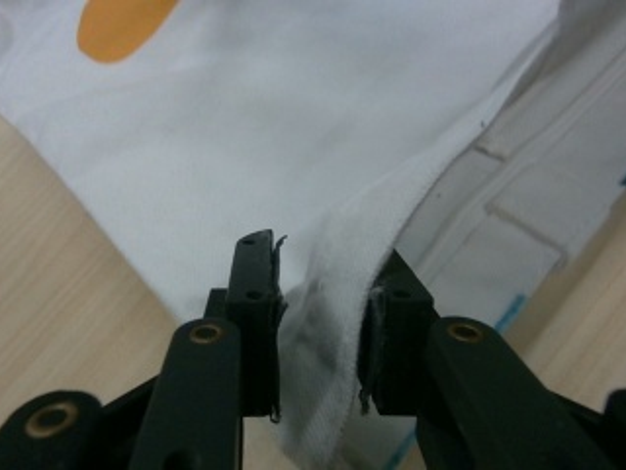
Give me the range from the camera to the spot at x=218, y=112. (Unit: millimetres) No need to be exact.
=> 196 mm
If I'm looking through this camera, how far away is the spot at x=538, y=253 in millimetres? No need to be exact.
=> 137 mm
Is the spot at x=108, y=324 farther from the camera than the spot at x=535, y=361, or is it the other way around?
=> The spot at x=108, y=324
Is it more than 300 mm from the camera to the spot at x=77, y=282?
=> Nope
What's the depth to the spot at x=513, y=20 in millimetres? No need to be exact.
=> 179 mm
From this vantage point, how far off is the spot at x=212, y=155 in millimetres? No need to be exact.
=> 187 mm
